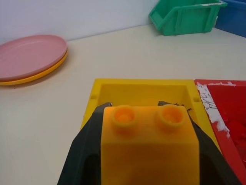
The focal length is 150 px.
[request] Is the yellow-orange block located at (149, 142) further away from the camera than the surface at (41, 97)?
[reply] no
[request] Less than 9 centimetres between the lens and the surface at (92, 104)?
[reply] no
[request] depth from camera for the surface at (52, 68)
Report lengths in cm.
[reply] Roughly 35.1 centimetres.
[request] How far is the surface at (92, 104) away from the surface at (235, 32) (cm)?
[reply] approx 56.4 centimetres
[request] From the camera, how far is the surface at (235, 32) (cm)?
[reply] 50.3 centimetres from the camera.
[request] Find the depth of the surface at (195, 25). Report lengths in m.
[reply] Depth: 0.493 metres.
